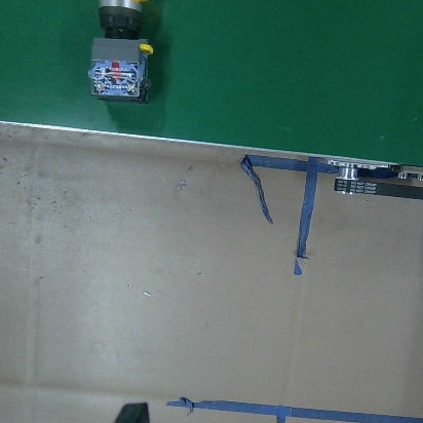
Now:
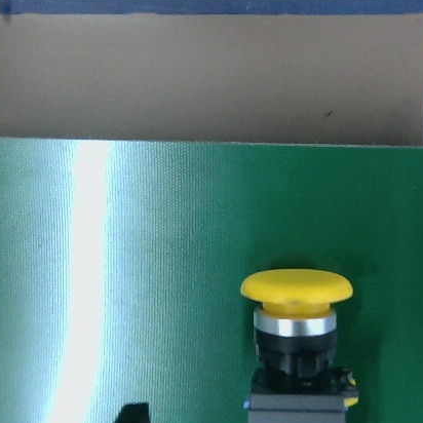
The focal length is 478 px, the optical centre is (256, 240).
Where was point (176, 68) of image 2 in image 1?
out of view
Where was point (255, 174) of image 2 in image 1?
out of view
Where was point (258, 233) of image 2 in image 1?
out of view
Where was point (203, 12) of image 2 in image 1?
out of view
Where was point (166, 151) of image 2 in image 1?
out of view
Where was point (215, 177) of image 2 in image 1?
out of view
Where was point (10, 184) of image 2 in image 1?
out of view
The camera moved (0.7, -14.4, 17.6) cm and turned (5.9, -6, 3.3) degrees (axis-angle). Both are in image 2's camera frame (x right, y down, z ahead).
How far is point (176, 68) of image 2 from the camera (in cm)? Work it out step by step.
In image 1: out of view, so can't triangulate
Estimated depth ≈ 25.8 cm
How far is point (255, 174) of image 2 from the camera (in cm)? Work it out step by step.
In image 1: out of view, so can't triangulate
Estimated depth ≈ 18.9 cm
